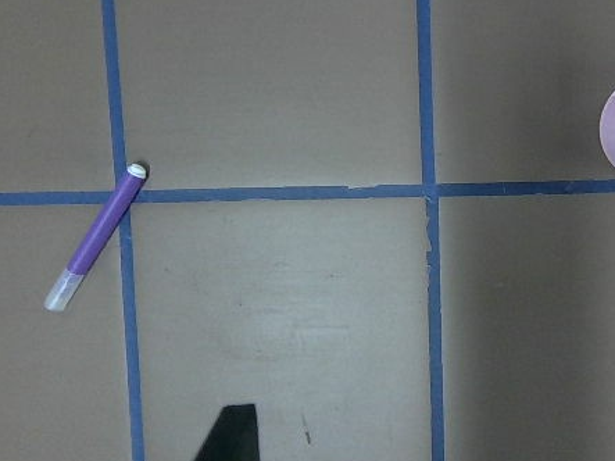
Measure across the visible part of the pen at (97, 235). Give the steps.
Physical size ~ 13.7 cm
Endpoints: (51, 310), (141, 165)
Apparent size = sqrt((141 - 51)**2 + (310 - 165)**2) = 171 px
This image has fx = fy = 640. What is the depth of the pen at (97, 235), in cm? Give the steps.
Depth = focal length * physical size / apparent size = 640 * 13.7 / 171 = 51.3 cm
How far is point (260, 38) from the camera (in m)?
0.486
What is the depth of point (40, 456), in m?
0.522
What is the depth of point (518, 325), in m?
0.495
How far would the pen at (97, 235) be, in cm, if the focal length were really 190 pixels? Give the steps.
Depth = focal length * physical size / apparent size = 190 * 13.7 / 171 = 15.2 cm
